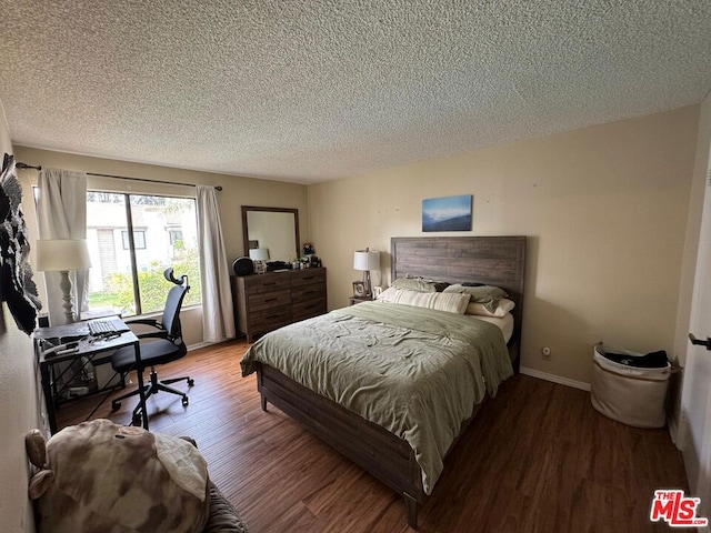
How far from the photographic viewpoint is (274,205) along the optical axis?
183 inches

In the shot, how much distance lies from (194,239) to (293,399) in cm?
275

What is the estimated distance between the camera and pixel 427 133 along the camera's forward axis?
2.62 m

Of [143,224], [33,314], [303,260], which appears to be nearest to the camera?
[33,314]

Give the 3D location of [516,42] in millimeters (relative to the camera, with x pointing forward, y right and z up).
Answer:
(1374, 760, 1059)

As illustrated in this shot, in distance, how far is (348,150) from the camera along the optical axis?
3057mm

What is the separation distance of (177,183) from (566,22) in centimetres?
395

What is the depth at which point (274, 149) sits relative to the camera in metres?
2.95

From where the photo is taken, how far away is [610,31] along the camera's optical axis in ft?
4.26

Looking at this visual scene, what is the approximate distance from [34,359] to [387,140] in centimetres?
320

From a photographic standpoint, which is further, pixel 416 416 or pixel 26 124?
pixel 26 124

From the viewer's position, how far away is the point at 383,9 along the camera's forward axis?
45.8 inches

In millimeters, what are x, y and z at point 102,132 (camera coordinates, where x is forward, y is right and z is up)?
(2393, -2083, 1103)

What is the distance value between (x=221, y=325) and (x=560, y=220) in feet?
13.8

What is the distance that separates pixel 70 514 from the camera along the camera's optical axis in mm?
867

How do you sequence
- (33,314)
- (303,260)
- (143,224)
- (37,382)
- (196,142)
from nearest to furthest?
(33,314) → (37,382) → (196,142) → (143,224) → (303,260)

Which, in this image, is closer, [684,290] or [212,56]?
[212,56]

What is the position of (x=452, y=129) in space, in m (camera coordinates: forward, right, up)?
(2.52, 0.84, 1.19)

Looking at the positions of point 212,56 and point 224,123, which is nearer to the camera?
point 212,56

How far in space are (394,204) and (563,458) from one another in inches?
119

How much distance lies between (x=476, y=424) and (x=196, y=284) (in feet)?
12.0

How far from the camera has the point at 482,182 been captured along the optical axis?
3.15m

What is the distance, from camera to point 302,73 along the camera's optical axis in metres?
1.61
